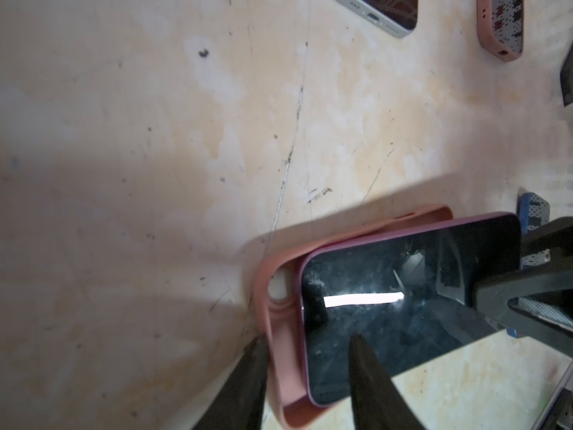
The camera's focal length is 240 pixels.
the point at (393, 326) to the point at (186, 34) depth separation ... 31 millimetres
